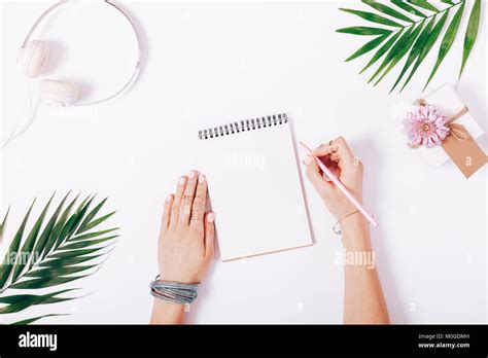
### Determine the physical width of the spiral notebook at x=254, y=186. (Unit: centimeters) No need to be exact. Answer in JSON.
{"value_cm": 14}

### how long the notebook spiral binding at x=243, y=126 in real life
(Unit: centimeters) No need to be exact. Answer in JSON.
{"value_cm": 14}

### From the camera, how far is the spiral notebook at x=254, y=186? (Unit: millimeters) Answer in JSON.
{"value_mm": 1092}

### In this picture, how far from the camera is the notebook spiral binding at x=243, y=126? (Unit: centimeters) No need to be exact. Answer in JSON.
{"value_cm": 109}

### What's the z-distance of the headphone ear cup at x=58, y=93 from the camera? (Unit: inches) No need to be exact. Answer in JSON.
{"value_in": 42}

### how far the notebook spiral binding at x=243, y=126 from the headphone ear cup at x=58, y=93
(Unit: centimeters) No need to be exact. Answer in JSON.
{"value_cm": 29}

